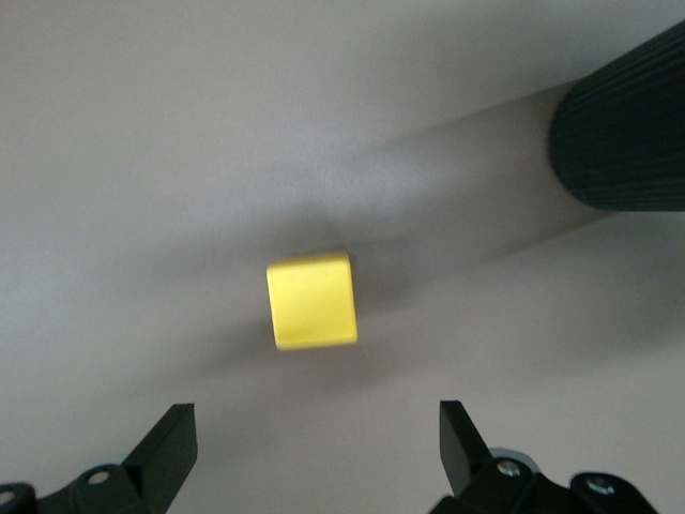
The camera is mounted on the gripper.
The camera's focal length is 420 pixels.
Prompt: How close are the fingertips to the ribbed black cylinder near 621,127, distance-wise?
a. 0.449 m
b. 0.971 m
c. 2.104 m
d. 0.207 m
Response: d

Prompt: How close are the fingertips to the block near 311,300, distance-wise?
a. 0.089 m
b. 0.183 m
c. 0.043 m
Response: a

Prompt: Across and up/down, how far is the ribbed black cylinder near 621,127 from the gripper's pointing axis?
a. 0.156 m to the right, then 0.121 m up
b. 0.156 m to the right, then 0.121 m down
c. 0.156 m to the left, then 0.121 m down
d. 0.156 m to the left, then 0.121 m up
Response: a

